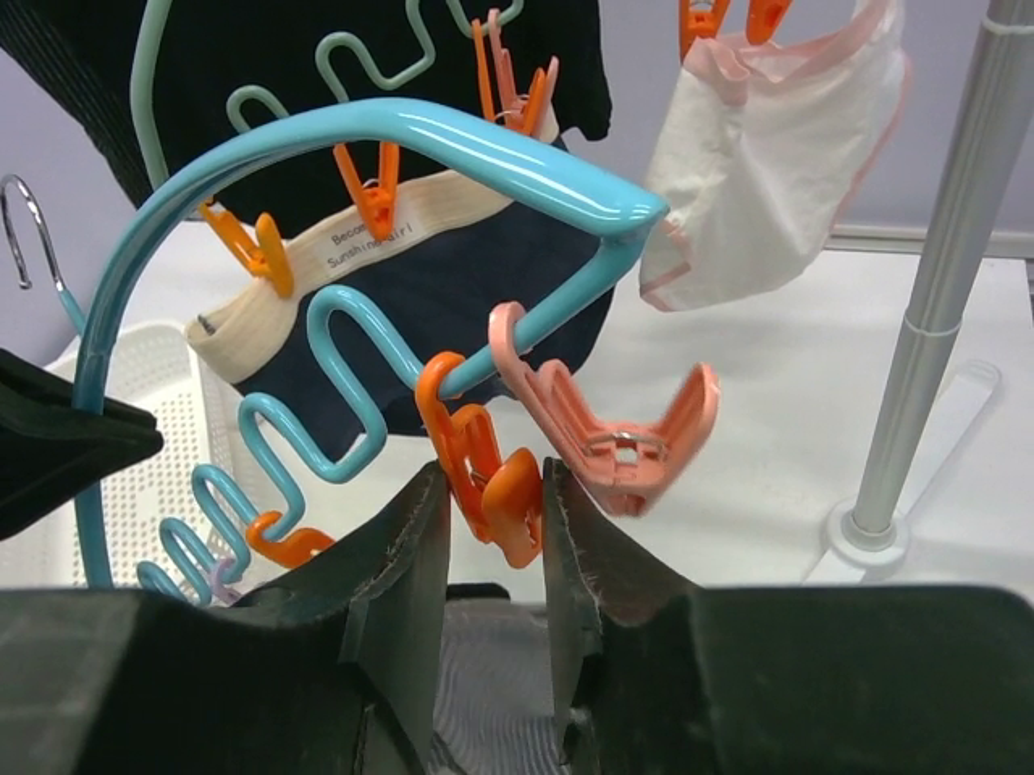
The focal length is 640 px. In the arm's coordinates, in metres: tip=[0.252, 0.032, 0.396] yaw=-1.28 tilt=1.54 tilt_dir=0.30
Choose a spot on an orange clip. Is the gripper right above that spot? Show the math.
Orange clip: pixel (485, 469)
Going straight down, the gripper lands at: (497, 474)
Gap right in the picture ≈ 0.000 m
Gap up in the picture ≈ -0.004 m
Picture right, in the arm's axes = (cos(yaw), sin(yaw)) = (cos(-1.28), sin(-1.28)) = (0.287, -0.958)
Picture up, in the arm's axes = (-sin(yaw), cos(yaw)) = (0.958, 0.287)
Move = gap right × picture right + gap up × picture up = 0.000 × (0.287, -0.958) + (-0.004) × (0.958, 0.287) = (-0.004, -0.001) m
New position = tip + move = (0.252, 0.032) + (-0.004, -0.001) = (0.248, 0.031) m
Length of the move = √((-0.004)² + (-0.001)²) = 0.004 m
Lined up (within 0.02 m)? 0.004 < 0.02, so yes
